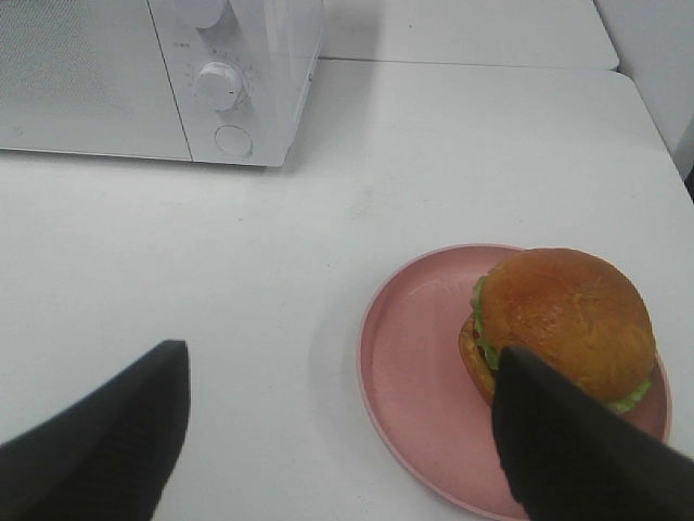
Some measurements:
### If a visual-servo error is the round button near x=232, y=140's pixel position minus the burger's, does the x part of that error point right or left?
Left

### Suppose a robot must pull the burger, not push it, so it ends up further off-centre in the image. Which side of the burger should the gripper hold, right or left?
Right

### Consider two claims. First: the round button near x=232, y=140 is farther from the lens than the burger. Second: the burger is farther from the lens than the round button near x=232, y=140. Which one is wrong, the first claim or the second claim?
The second claim

